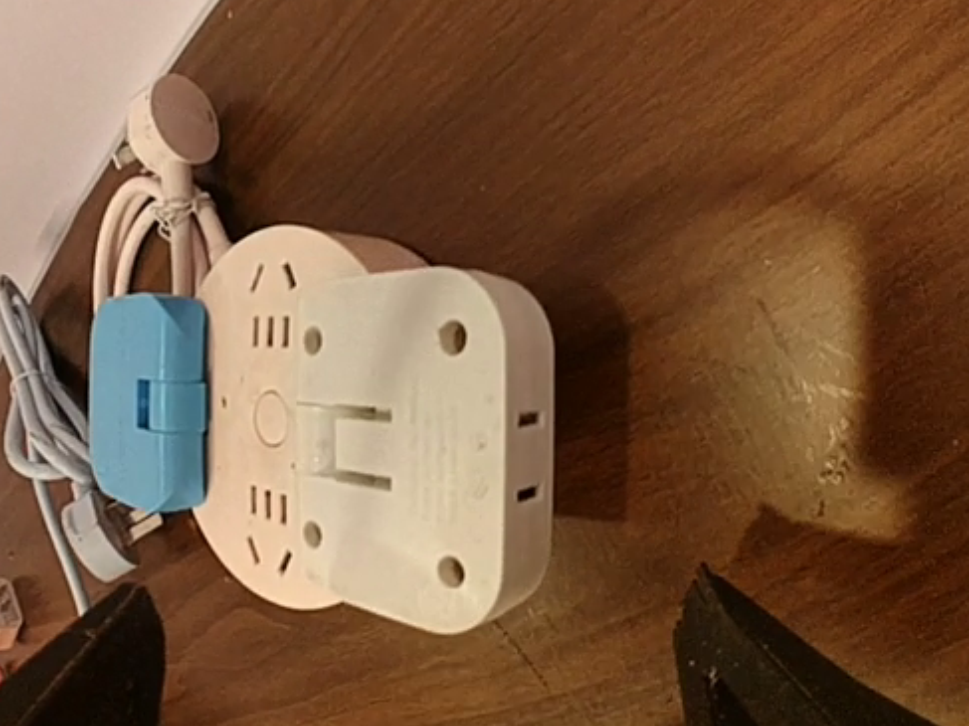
Suppose a straight sweep across the picture passes the white plug at (420, 440) and then the blue plug at (144, 400). Does it end on the right or left side?
left
To move the view from the blue plug at (144, 400) over to the white plug at (420, 440), should the frame pan left or right?
right
Under the rule 'ignore the white plug at (420, 440) unless it is the nearer of it and the blue plug at (144, 400) to the lens', is the white plug at (420, 440) ignored?
no
Sorting objects by depth in ascending order, with depth measured from the camera, which comes first, the white plug at (420, 440) or the blue plug at (144, 400)?
the white plug
